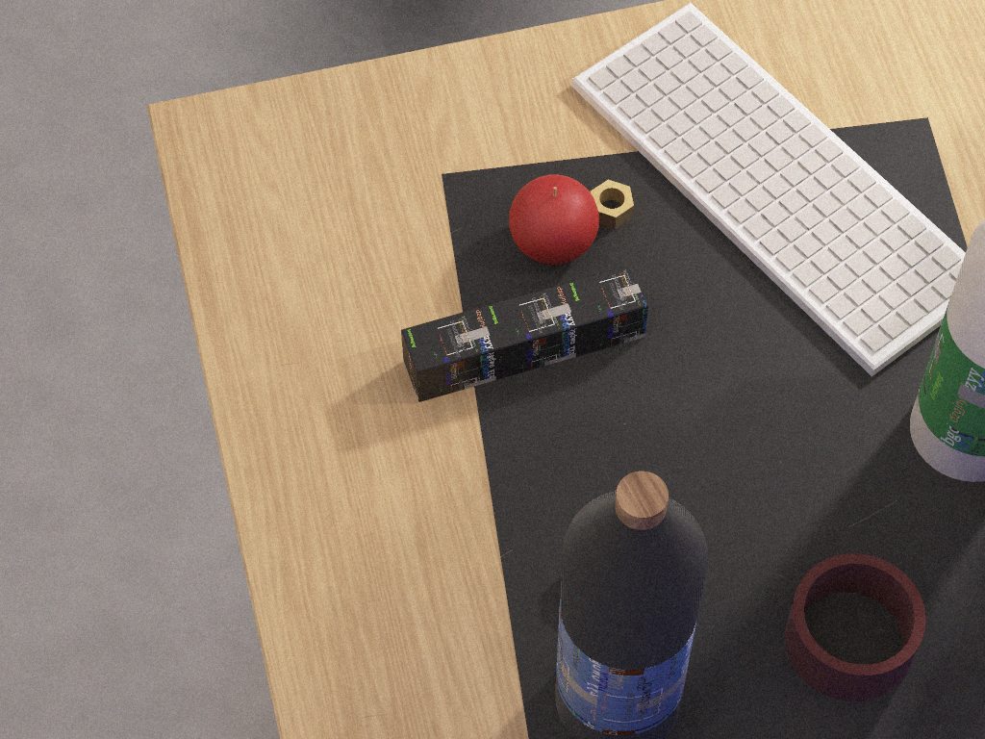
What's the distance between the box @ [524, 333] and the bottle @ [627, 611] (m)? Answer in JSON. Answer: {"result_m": 0.37}
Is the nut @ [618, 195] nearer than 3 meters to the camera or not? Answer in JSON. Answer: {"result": true}
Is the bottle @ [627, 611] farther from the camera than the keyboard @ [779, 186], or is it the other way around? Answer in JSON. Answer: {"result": "keyboard"}
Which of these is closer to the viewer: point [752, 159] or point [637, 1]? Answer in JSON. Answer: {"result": "point [752, 159]"}
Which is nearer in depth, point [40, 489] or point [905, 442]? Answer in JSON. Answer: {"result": "point [905, 442]"}
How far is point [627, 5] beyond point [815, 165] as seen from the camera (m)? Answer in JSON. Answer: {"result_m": 0.97}
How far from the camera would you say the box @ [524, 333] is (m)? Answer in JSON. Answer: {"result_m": 1.57}
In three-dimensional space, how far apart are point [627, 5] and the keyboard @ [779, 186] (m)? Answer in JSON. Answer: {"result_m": 1.03}
